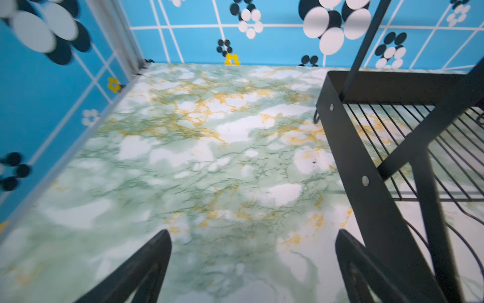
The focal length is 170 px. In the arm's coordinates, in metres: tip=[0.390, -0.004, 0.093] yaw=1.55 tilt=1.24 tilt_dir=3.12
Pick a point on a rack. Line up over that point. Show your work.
Rack: pixel (366, 167)
Going straight down, the gripper lands at: (248, 268)
Gap right in the image ≈ 0.103 m
Gap up in the image ≈ 0.060 m
Image right, in the arm's axes = (cos(yaw), sin(yaw)) = (cos(1.55), sin(1.55)) = (0.021, 1.000)
Image up, in the arm's axes = (-sin(yaw), cos(yaw)) = (-1.000, 0.021)
Move = gap right · image right + gap up · image up = 0.103 · (0.021, 1.000) + 0.060 · (-1.000, 0.021) = (-0.058, 0.104) m
New position = tip + move = (0.390, -0.004) + (-0.058, 0.104) = (0.332, 0.100) m
Length of the move = √((-0.058)² + 0.104²) = 0.119 m
Already lined up (within 0.02 m)? 0.119 ≥ 0.02, so no
